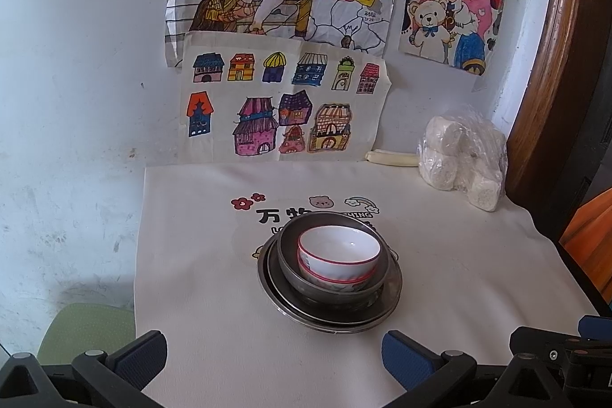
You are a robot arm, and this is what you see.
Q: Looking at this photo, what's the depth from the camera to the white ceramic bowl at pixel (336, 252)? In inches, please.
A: 13.8 in or so.
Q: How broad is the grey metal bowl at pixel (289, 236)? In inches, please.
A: 4.8 in wide.
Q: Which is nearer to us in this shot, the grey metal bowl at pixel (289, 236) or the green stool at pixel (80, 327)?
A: Pretty sure it's the grey metal bowl.
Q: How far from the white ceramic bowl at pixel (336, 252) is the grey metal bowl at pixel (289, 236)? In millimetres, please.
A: Best guess: 55 mm.
